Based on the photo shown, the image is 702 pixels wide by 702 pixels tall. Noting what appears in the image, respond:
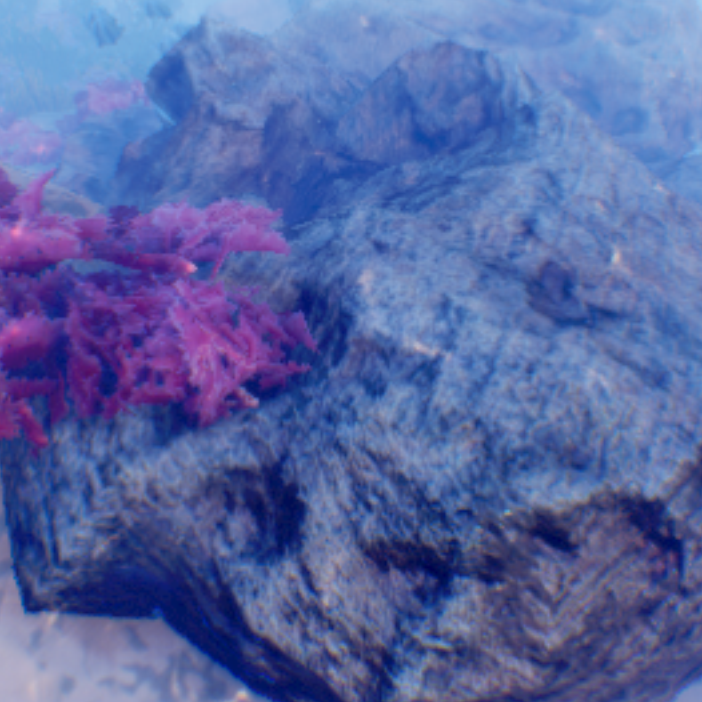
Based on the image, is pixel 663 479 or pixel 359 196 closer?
pixel 663 479

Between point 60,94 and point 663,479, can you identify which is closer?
point 663,479

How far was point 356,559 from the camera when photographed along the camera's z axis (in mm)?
4713

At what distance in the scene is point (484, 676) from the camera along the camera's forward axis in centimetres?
472

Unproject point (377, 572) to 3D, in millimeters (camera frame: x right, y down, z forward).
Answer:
(135, 1097, 4684)

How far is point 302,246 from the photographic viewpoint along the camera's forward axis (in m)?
6.25

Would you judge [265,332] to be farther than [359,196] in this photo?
No

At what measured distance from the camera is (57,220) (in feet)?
19.0

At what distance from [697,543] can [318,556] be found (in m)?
2.11

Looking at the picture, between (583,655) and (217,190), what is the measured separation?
5313 mm

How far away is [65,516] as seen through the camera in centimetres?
512

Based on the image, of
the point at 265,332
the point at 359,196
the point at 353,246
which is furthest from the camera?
the point at 359,196

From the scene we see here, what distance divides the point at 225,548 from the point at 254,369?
1.08m

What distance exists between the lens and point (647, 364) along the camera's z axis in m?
5.38

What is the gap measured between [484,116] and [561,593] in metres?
5.43

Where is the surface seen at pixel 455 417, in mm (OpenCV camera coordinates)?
(568, 321, 4812)

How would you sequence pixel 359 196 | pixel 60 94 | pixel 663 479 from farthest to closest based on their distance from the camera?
pixel 60 94 > pixel 359 196 > pixel 663 479

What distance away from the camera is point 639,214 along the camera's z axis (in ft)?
23.4

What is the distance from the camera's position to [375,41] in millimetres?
11916

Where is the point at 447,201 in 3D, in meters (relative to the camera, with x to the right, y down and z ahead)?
(0.78, -1.27, 6.89)

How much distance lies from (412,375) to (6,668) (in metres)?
2.71

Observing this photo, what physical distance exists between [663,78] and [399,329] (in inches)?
383

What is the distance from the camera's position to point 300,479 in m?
4.99
